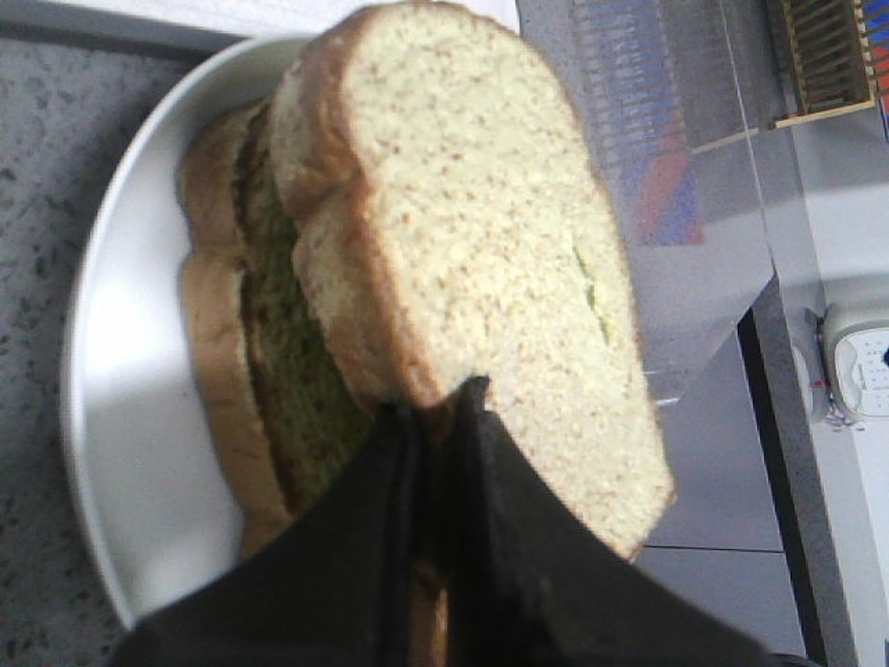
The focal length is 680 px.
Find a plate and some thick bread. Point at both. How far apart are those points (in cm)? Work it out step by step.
Plate: pixel (159, 513), depth: about 13.7 cm
Thick bread: pixel (459, 253), depth: about 13.4 cm
Difference across the image: about 7.9 cm
Depth difference = 13.7 - 13.4 = 0.3 cm
Distance = sqrt(difference across the image^2 + depth difference^2) = sqrt(7.9^2 + 0.3^2) = 7.9 cm
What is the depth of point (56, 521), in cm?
12.5
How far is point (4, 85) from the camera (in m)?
0.13
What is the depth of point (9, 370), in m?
0.12
